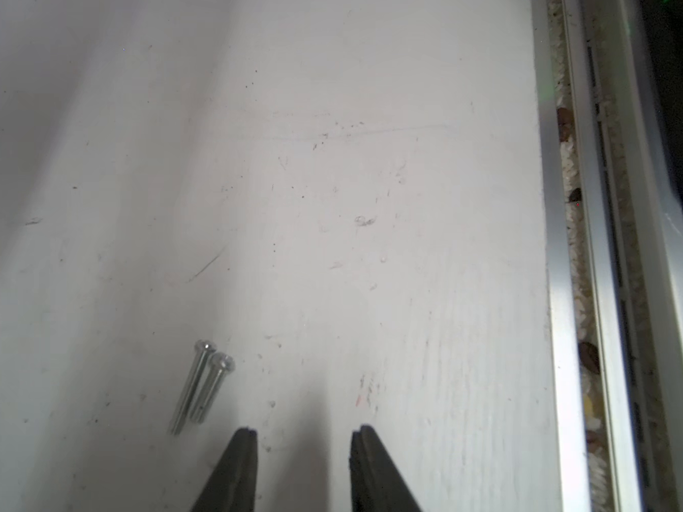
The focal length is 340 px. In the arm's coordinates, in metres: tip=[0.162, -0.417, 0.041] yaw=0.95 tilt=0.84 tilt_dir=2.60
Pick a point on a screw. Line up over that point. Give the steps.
Screw: pixel (220, 362)
Spot straight below the gripper: (312, 425)
Offset right in the image ≈ -0.036 m
Offset up in the image ≈ 0.021 m
Image right, in the arm's axes = (cos(yaw), sin(yaw)) = (cos(0.95), sin(0.95)) = (0.582, 0.813)
Image up, in the arm's axes = (-sin(yaw), cos(yaw)) = (-0.813, 0.582)
Move = offset right × image right + offset up × image up = -0.036 × (0.582, 0.813) + 0.021 × (-0.813, 0.582) = (-0.038, -0.017) m
Goal = tip + move = (0.162, -0.417) + (-0.038, -0.017) = (0.124, -0.434) m
Distance to move = √((-0.038)² + (-0.017)²) = 0.042 m
Already lined up (within 0.02 m)? 0.042 ≥ 0.02, so no
